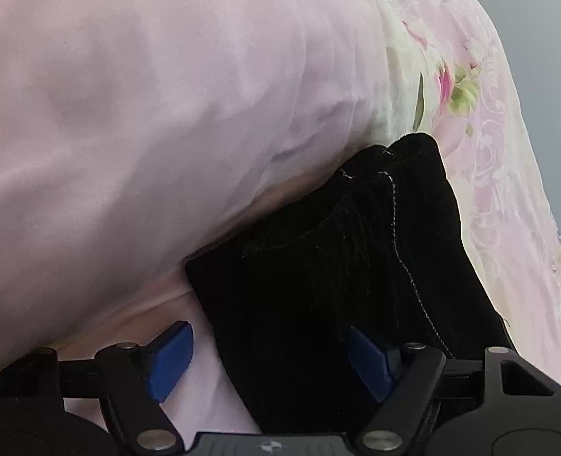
How far apart are the spot at (x=335, y=228) and the spot at (x=228, y=375) in real space, point to point? Roughly is fine. Tell me briefly.
Answer: Straight line: 8 centimeters.
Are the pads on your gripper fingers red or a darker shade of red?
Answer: Neither, they're blue.
Estimate the camera's range to the spot at (x=345, y=264). Roughly is fine. Tell me briefly.
Answer: Depth: 17 centimeters.
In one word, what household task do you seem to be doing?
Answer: Laundry
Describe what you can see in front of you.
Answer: A piece of black fabric with a line of pale stitching lies on pale pink bedding, part of which has a floral pattern. Your two gripper fingers, with blue pads on their inner sides, are at the bottom of the view. A plain grayish surface shows in the upper right corner.
the spot at (x=335, y=228) vs the spot at (x=549, y=124), which is further away
Answer in a sentence.
Answer: I'd go with the spot at (x=549, y=124).
